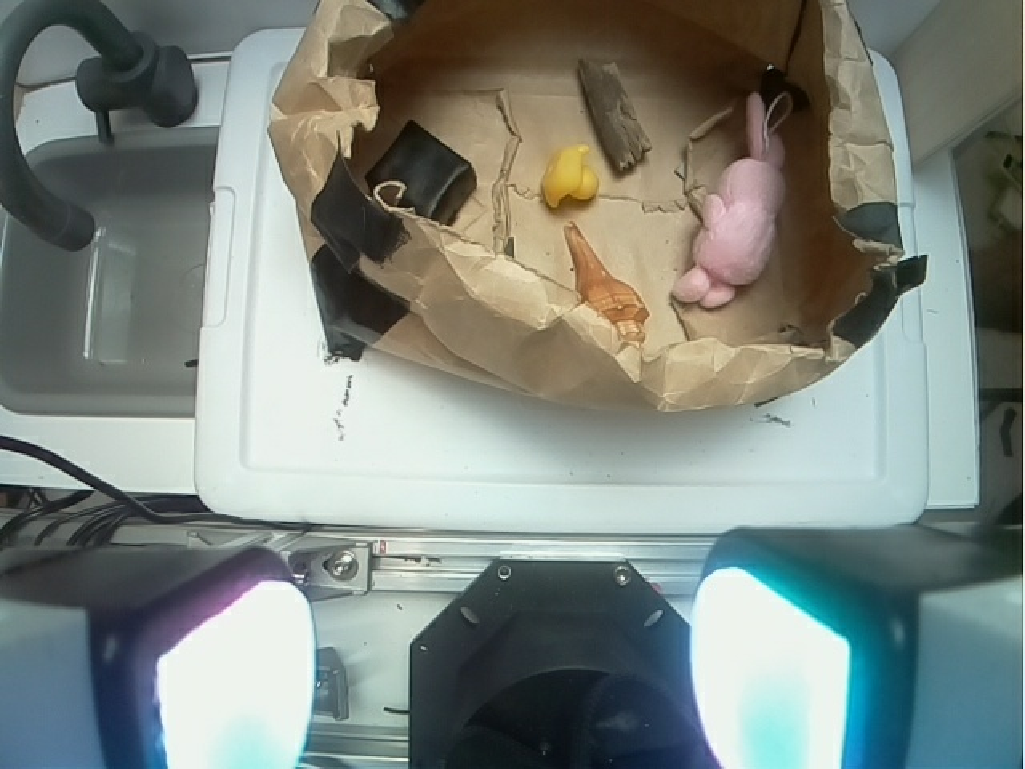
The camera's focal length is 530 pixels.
To slide the pink plush bunny away from the yellow duck, which way should I push it, right or left, from the camera's view?
Right
If this image were mirrored left-to-right, would the yellow duck then be to the left or right of the pink plush bunny?
Right
